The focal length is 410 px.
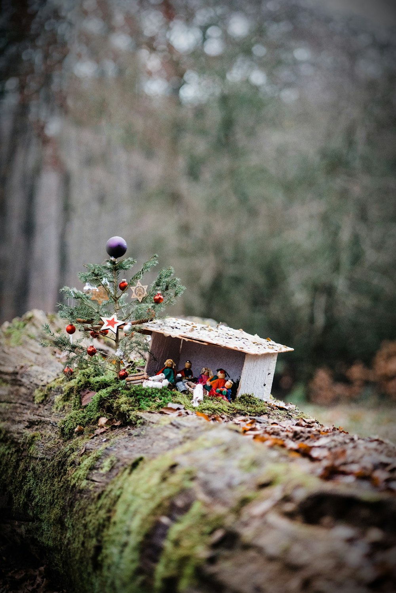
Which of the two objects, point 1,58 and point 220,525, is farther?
point 1,58

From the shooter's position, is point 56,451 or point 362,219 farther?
point 362,219

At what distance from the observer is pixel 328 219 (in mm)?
8992

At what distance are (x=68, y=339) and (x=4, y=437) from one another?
4.25 ft

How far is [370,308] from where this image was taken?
8.97 m

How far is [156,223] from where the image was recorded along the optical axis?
29.4 ft

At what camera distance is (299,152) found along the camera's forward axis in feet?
29.5

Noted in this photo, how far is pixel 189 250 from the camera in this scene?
910cm

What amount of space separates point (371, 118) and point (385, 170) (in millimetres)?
1179

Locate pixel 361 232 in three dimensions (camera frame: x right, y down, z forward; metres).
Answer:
(3.58, -1.40, 8.95)

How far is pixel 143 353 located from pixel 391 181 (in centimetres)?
730

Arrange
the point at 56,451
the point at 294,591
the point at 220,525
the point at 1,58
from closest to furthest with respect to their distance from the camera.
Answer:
1. the point at 294,591
2. the point at 220,525
3. the point at 56,451
4. the point at 1,58

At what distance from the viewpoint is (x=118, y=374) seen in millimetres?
3373

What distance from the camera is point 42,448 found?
338cm

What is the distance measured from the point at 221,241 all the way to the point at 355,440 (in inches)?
277

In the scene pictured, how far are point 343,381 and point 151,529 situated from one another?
26.8ft

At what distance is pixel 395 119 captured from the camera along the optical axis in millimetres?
8961

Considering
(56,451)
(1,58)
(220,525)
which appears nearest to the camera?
(220,525)

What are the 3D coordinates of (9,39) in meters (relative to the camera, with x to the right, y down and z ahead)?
(-3.86, -5.25, 8.33)

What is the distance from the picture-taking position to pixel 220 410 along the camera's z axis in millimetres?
3275

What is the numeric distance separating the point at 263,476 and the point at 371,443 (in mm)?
815

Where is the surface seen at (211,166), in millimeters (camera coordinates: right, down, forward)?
(311, -2964, 9289)
